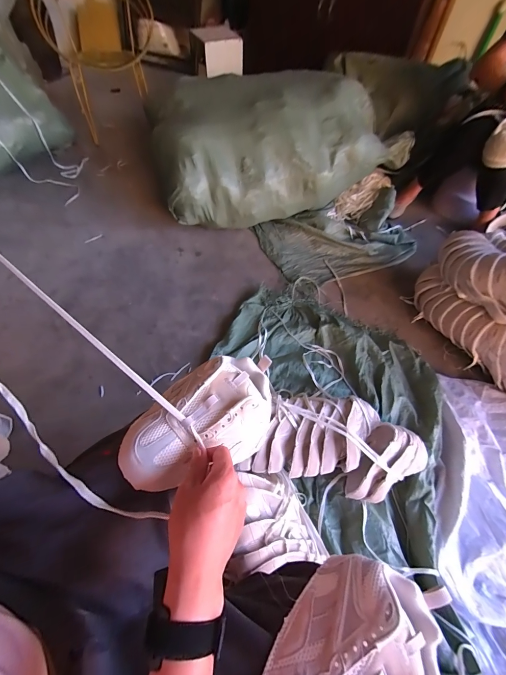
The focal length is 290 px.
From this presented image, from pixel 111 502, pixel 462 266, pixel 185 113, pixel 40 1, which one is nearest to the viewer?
pixel 111 502

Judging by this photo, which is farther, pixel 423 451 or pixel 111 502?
pixel 423 451

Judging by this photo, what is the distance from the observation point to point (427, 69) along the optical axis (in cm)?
117.4

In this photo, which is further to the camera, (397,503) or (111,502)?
(397,503)

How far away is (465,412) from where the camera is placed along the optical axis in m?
0.825

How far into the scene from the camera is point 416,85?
120.7 centimetres

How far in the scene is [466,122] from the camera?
998 mm

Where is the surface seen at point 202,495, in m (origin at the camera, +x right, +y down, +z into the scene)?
(-0.052, 0.160, 0.291)

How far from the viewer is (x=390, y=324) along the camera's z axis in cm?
103.4

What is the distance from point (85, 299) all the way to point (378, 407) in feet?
3.423

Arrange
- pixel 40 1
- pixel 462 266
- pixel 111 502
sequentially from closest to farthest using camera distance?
pixel 111 502 → pixel 462 266 → pixel 40 1

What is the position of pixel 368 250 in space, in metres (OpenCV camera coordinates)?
(0.469, -0.353, 1.167)

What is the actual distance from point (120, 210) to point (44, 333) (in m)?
0.652

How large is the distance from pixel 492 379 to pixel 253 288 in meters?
0.821

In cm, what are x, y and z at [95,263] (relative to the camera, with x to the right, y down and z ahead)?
(-59.7, -27.9, 108.3)

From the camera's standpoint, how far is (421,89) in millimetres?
1201

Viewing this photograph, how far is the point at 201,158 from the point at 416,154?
0.982 metres

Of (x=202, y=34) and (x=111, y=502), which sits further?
(x=202, y=34)

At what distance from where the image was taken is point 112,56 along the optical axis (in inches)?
44.90

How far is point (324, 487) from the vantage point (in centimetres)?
73.3

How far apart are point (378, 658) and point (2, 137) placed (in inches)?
65.80

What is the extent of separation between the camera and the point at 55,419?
81.0 cm

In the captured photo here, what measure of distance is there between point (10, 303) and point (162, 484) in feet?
3.175
